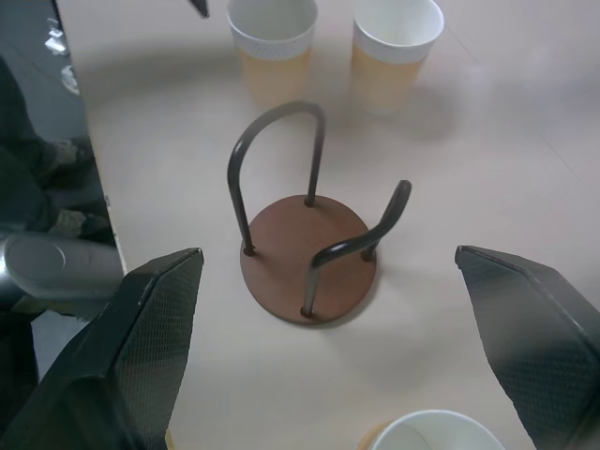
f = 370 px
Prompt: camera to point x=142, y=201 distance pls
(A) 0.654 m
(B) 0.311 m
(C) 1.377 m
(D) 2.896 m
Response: B

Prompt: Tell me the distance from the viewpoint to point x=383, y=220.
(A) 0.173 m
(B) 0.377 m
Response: A

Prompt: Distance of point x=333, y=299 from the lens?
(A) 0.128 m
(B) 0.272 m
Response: B

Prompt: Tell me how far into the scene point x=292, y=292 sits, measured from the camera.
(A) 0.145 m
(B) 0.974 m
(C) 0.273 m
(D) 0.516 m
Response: C

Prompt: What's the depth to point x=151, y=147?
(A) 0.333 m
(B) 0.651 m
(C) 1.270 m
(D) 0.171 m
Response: A

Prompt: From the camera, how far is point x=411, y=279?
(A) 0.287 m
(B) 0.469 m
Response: A

